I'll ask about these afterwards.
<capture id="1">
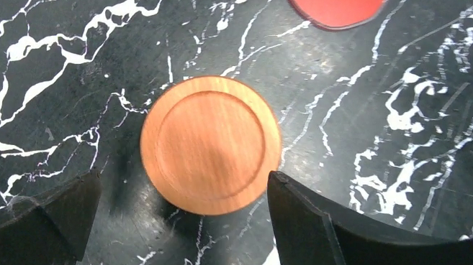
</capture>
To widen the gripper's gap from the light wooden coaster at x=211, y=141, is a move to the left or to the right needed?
left

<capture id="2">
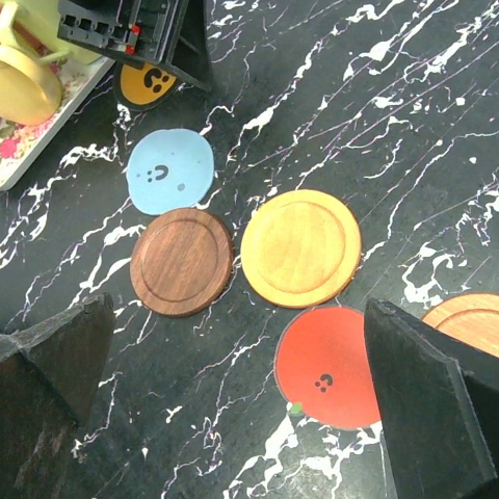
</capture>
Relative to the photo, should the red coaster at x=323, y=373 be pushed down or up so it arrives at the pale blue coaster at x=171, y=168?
up

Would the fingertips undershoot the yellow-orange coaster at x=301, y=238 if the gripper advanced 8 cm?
yes

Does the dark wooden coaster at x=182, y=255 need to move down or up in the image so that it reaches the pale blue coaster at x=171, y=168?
up

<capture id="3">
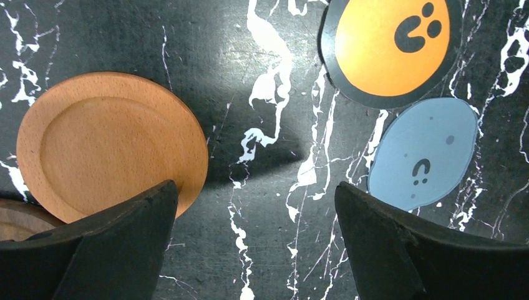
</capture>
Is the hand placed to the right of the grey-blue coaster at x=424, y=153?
no

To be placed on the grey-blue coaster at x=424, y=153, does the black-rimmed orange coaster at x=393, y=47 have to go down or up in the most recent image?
down

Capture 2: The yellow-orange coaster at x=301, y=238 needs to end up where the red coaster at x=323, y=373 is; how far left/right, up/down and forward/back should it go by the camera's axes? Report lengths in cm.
right by 1.2 cm, down by 9.2 cm, back by 2.7 cm

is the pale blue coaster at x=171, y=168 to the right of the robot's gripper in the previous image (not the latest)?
no

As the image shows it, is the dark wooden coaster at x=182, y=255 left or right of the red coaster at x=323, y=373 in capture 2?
left

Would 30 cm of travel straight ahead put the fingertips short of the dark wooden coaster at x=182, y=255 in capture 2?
no

